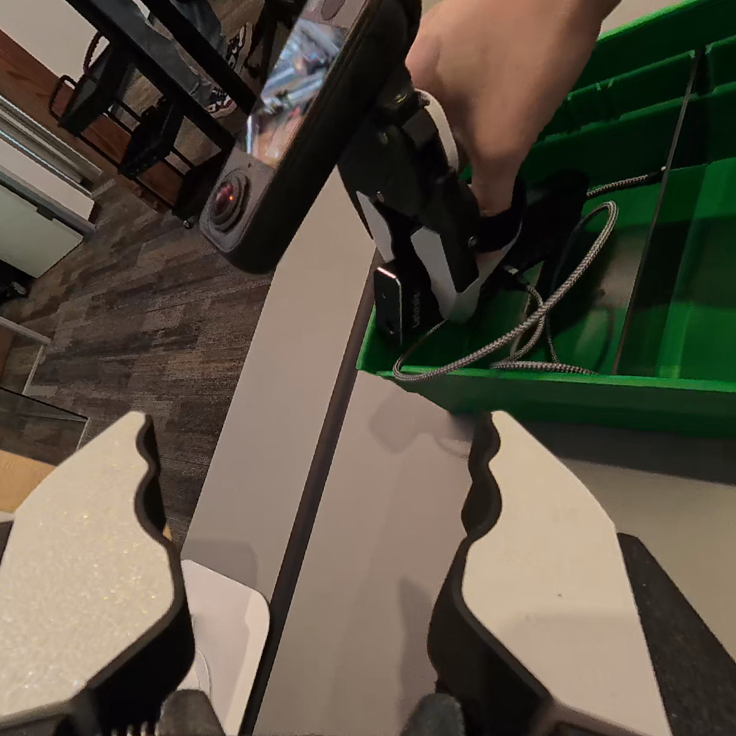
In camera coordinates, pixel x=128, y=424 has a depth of 10.8 cm.
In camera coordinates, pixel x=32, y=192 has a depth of 342.9 cm.
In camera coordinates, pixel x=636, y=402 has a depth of 24.8 cm.
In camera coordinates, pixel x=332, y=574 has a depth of 37.4 cm.
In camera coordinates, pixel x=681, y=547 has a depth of 26.6 cm.
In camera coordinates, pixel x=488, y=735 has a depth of 6.4 cm.
